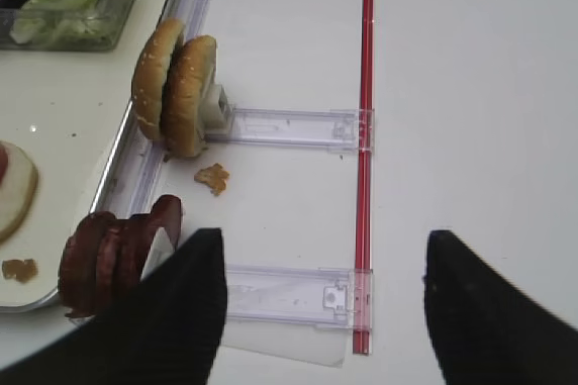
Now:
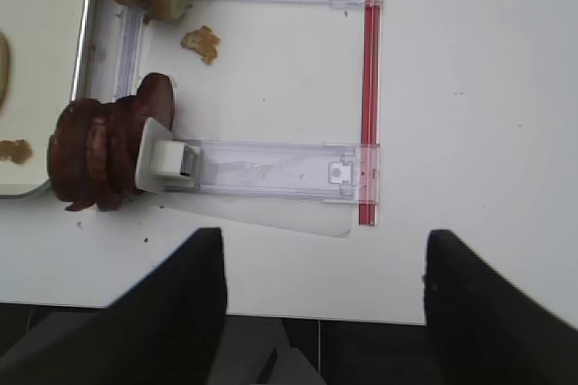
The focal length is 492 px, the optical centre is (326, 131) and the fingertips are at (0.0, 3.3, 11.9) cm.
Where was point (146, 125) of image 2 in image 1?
[156, 235]
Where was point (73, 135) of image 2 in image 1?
[89, 239]
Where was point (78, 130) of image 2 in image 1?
[94, 236]
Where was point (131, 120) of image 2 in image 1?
[143, 231]
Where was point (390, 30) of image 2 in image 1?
[380, 171]
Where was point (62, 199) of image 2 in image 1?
[64, 304]
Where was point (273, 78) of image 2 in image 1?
[274, 208]
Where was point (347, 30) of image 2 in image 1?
[341, 171]
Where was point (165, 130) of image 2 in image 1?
[171, 247]
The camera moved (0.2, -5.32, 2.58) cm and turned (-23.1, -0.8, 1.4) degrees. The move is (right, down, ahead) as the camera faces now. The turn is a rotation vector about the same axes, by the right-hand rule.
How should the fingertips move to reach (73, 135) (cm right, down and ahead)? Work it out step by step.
Match in image 1: (89, 239)
Lens distortion: small
Corrected for the turn = (89, 239) rotated by (23.1, 0.8, -1.4) degrees = (100, 43)
Parallax in y = 43 - 135 = -92 px
Pixels from centre = 43 - 131 = -88 px
Depth = (focal length * move down - pixels from centre * move ahead) / parallax = (492 * (-5.32) - (-88) * 2.58) / (-92) = (-2617.44 - (-227.04)) / (-92) = -2390.4 / (-92) = 26.0 cm
Right of the camera: about -13.2 cm
Down from the camera: about 0.2 cm
Offset = (right, down, depth) - fingertips = (-13.2, 0.2, 26.0) - (0.0, 3.3, 11.9) = (-13.2, -3.1, 14.1) cm
Is that point where the fingertips would close? no
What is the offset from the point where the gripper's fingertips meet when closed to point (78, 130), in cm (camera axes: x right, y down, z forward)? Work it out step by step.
Match in image 1: (94, 236)
Lens distortion: small
Corrected for the turn = (94, 236) rotated by (23.1, 0.8, -1.4) degrees = (104, 40)
Parallax in y = 40 - 130 = -90 px
Pixels from centre = 40 - 131 = -91 px
Depth = (focal length * move down - pixels from centre * move ahead) / parallax = (492 * (-5.32) - (-91) * 2.58) / (-90) = (-2617.44 - (-234.78)) / (-90) = -2382.66 / (-90) = 26.5 cm
Right of the camera: about -13.1 cm
Down from the camera: about 0.0 cm
Offset = (right, down, depth) - fingertips = (-13.1, 0.0, 26.5) - (0.0, 3.3, 11.9) = (-13.1, -3.3, 14.6) cm
Is that point where the fingertips would close? no
